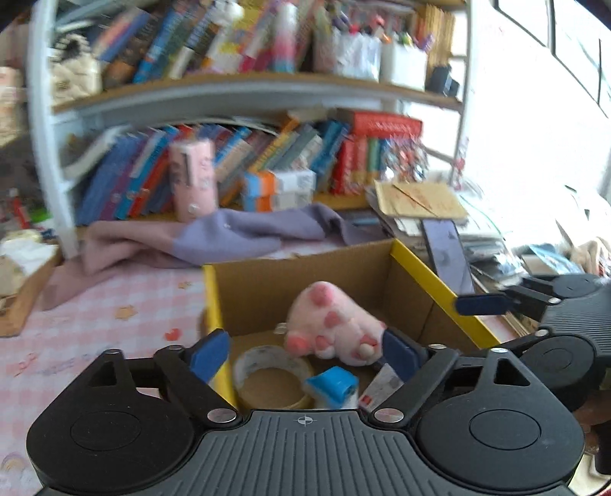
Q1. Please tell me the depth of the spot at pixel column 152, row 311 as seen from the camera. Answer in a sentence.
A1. From where the picture was taken, the spot at pixel column 152, row 311 is about 38.3 centimeters away.

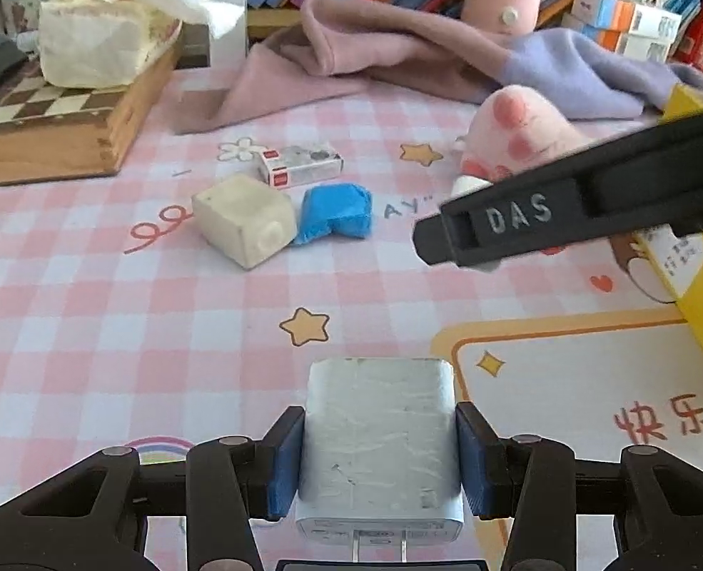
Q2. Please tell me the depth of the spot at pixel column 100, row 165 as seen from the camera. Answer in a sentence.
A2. From where the picture was taken, the spot at pixel column 100, row 165 is about 36.0 centimeters away.

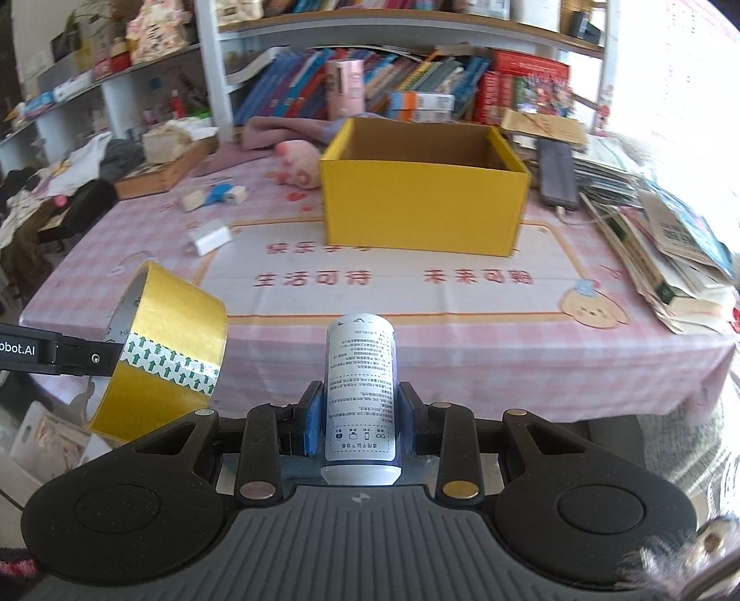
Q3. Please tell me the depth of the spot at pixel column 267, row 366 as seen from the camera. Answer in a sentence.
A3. From where the picture was taken, the spot at pixel column 267, row 366 is about 35.7 centimeters away.

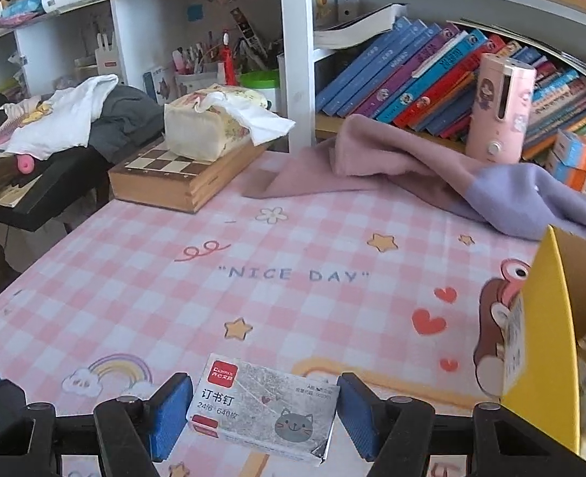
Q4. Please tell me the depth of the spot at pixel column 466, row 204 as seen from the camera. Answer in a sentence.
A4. From where the picture was taken, the spot at pixel column 466, row 204 is about 49.7 centimeters away.

